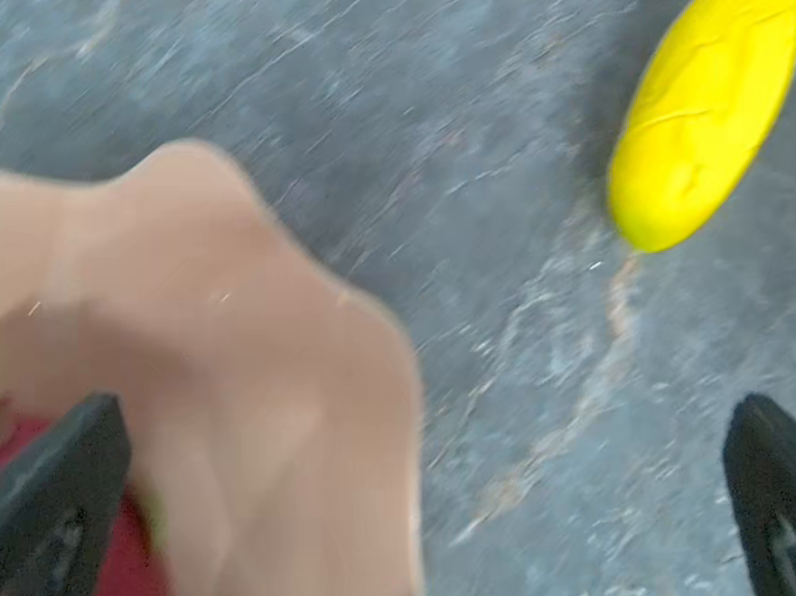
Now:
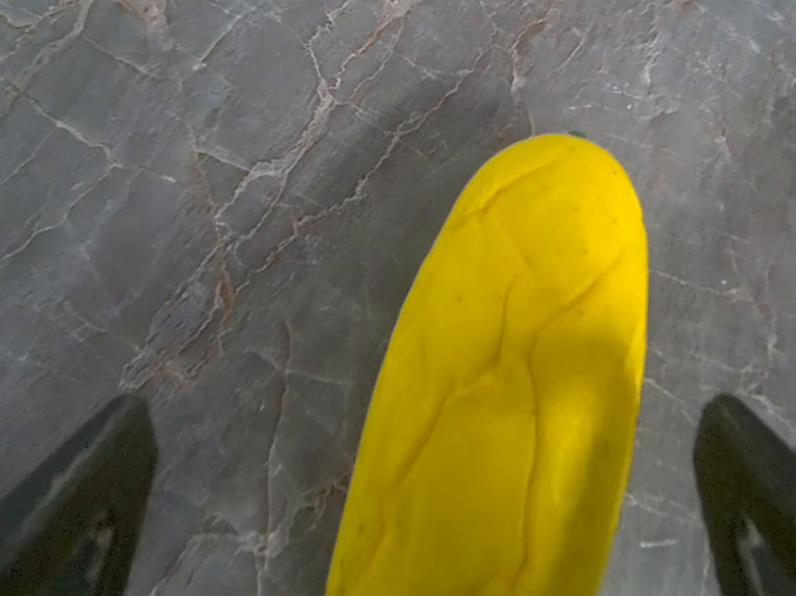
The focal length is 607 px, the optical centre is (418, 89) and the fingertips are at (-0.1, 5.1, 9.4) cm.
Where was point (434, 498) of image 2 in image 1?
[687, 82]
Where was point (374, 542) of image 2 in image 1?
[647, 104]
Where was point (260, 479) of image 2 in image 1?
[569, 123]
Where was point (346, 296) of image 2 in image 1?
[618, 54]
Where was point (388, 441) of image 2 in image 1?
[656, 75]
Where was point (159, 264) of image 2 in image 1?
[522, 21]
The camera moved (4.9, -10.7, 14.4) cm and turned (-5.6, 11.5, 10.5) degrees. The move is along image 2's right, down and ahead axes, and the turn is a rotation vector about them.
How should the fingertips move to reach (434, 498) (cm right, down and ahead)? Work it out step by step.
Match in image 1: (687, 82)
Lens distortion: small
With the camera's turn undone = (687, 82) rotated by (5.6, -11.5, -10.5) degrees = (543, -11)
Disparity in y = -11 - 498 = -509 px
Pixels from centre = -11 - 89 = -100 px
Depth = (focal length · move down - pixels from centre · move ahead) / disparity = (607 · (-10.7) - (-100) · 14.4) / (-509) = (-6494.9 - (-1440)) / (-509) = -5054.9 / (-509) = 9.9 cm
Right of the camera ≈ 0.3 cm
Down from the camera ≈ 6.3 cm
From the fingertips = (right, down, depth) - fingertips = (0.3, 6.3, 9.9) - (-0.1, 5.1, 9.4) = (0.4, 1.2, 0.5) cm
Would closing now pinch that exact spot? maybe
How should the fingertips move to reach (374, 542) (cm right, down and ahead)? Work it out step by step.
Match in image 1: (647, 104)
Lens distortion: small
With the camera's turn undone = (647, 104) rotated by (5.6, -11.5, -10.5) degrees = (511, 16)
Disparity in y = 16 - 542 = -526 px
Pixels from centre = 16 - 89 = -73 px
Depth = (focal length · move down - pixels from centre · move ahead) / disparity = (607 · (-10.7) - (-73) · 14.4) / (-526) = (-6494.9 - (-1051.2)) / (-526) = -5443.7 / (-526) = 10.3 cm
Right of the camera ≈ -0.8 cm
Down from the camera ≈ 7.2 cm
From the fingertips = (right, down, depth) - fingertips = (-0.8, 7.2, 10.3) - (-0.1, 5.1, 9.4) = (-0.7, 2.1, 0.9) cm
Would closing now pinch that exact spot? no
